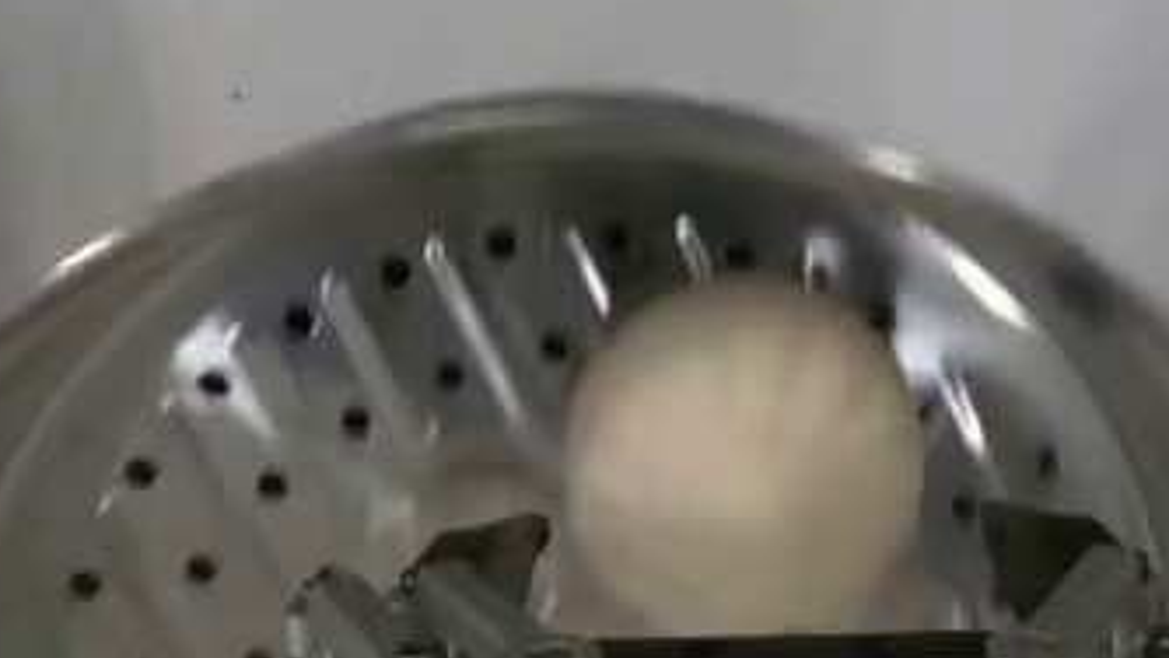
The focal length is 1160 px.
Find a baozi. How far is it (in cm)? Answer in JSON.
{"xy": [736, 453], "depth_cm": 21.7}
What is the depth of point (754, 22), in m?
0.39
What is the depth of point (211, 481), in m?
0.25
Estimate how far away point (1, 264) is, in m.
0.37
